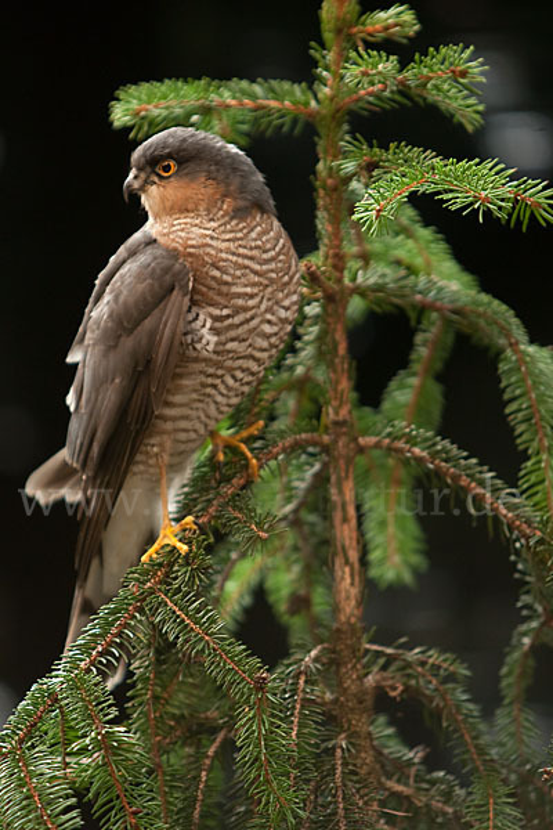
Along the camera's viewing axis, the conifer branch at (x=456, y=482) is 681 millimeters out.
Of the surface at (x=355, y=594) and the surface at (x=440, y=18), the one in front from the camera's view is the surface at (x=355, y=594).
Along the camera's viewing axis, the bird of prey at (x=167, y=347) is 693 millimeters out.
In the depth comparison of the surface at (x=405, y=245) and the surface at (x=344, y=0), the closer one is the surface at (x=344, y=0).
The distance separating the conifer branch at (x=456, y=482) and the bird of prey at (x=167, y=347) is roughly 168 millimeters.
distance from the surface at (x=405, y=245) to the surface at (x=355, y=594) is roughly 225 millimeters
